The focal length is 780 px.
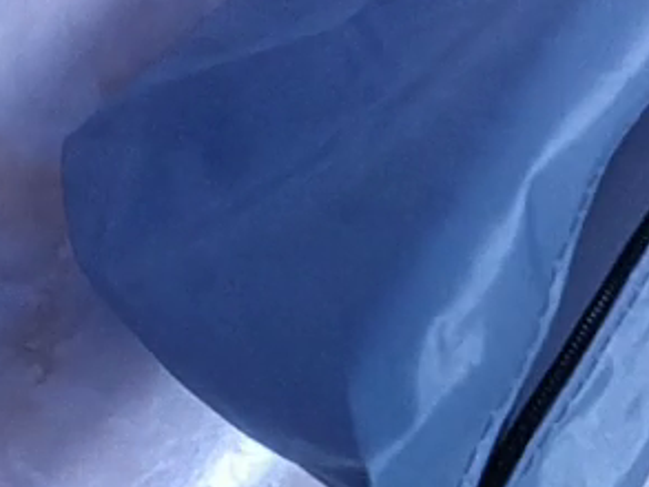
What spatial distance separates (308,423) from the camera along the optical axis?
8.5 centimetres

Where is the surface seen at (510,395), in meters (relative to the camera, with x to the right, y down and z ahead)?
(0.021, 0.017, 0.084)

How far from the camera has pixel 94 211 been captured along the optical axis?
0.468 feet

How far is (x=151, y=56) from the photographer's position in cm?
16.6

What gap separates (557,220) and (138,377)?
4.14 inches

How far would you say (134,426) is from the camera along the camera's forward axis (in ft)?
0.535

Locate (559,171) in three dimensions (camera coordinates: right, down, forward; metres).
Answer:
(0.027, -0.009, 0.090)

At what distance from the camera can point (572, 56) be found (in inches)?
3.74

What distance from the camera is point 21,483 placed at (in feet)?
0.499

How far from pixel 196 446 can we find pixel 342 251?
0.094 metres

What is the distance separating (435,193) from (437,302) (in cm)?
1.4

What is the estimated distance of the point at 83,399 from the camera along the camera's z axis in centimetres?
15.9

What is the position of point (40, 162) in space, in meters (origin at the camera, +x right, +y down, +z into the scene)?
(-0.059, -0.018, 0.156)

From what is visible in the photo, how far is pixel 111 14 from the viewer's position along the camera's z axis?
16.2 cm

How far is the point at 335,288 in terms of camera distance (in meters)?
0.089

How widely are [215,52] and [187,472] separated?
3.54 inches

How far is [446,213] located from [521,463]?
2.9 centimetres
